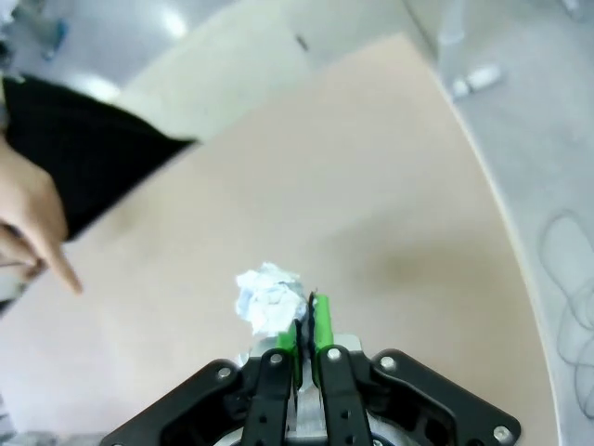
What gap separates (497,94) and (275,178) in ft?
3.354

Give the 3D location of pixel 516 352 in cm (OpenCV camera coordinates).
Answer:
(18.5, 10.0, 22.7)

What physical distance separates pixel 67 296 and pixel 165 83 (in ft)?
4.454

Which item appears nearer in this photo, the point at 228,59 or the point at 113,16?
the point at 228,59

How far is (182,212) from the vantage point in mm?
336

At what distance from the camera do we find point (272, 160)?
299 millimetres

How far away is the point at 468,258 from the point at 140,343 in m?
0.362

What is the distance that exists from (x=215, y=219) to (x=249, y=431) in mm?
260

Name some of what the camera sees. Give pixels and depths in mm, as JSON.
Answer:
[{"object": "crumpled white paper ball", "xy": [267, 298], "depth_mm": 131}]

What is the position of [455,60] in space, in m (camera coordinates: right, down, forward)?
(0.551, -0.582, 0.969)

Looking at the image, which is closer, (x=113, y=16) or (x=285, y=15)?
(x=285, y=15)

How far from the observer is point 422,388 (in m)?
0.087

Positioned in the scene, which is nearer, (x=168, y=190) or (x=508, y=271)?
(x=508, y=271)

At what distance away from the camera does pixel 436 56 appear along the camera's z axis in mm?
1036

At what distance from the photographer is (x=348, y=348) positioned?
114 mm

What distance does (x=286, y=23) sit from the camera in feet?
4.097

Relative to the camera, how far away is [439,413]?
8.0cm

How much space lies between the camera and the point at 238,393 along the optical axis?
3.83 inches
